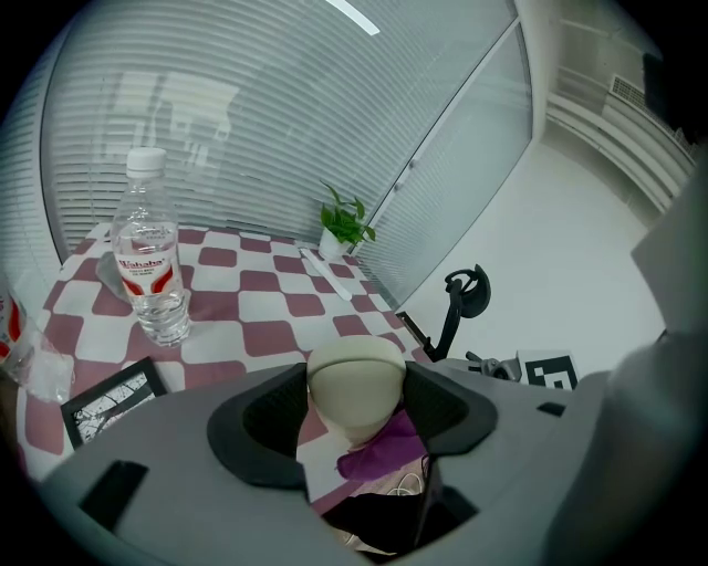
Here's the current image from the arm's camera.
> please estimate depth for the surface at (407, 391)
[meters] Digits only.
0.084
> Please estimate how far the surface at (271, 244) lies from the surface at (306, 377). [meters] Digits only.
0.455
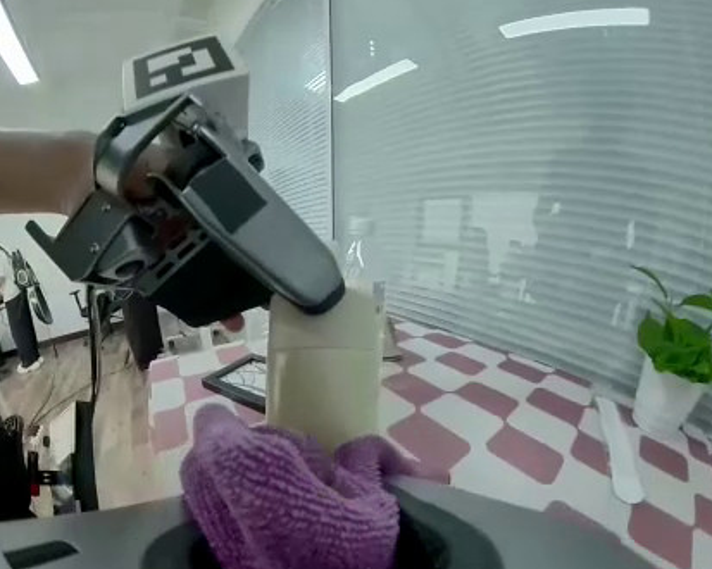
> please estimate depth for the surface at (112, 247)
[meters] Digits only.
0.102
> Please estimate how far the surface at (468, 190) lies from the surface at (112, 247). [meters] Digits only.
0.622
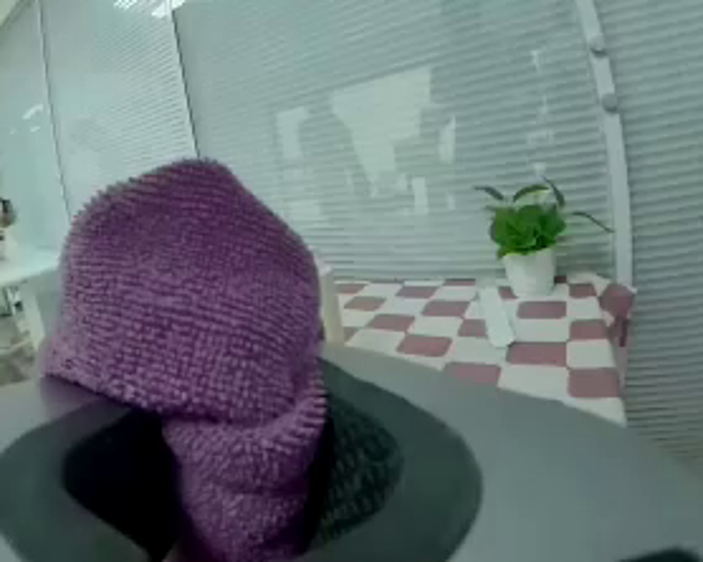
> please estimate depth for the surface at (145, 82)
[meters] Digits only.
1.072
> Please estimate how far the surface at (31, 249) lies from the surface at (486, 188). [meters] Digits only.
2.464
